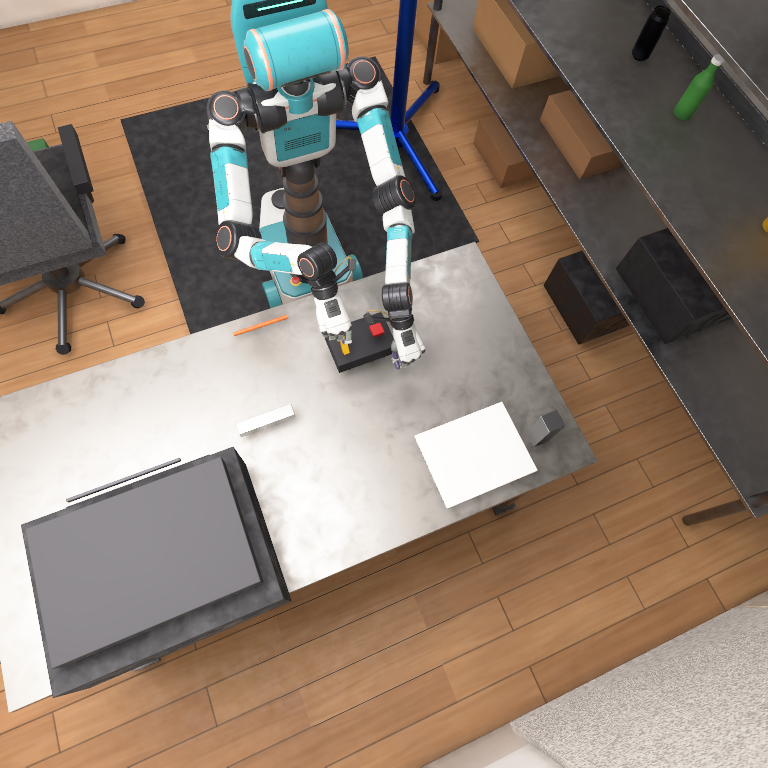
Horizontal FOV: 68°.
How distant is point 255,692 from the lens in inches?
79.31

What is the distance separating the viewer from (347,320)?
1.407 metres

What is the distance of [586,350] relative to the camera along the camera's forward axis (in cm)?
259.8

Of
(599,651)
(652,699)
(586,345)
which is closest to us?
(652,699)

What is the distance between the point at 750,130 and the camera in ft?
6.561

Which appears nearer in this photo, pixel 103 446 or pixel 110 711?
pixel 103 446

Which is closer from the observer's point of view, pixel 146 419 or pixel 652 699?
pixel 652 699

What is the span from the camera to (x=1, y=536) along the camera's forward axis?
1.459m

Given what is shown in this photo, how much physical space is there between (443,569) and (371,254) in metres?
1.460

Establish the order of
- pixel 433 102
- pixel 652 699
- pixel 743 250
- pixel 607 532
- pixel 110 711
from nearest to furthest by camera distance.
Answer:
pixel 652 699 < pixel 743 250 < pixel 110 711 < pixel 607 532 < pixel 433 102

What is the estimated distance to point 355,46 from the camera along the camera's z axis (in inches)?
128.38

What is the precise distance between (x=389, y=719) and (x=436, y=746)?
0.601ft

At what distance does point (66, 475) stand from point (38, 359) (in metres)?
1.167

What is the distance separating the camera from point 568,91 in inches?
96.25

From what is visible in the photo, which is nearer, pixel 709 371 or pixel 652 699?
pixel 652 699

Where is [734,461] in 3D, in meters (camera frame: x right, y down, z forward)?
(1.222, 0.270, 1.989)

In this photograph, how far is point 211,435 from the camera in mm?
1588

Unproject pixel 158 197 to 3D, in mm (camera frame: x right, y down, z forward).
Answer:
(-1099, -909, 2780)

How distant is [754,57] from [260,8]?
48.97 inches

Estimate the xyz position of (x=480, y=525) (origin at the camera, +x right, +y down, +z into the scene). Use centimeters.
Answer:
(38.5, 56.5, 227.6)

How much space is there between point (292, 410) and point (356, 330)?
0.295 m

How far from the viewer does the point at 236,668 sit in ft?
6.692

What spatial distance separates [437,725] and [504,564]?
0.612 metres
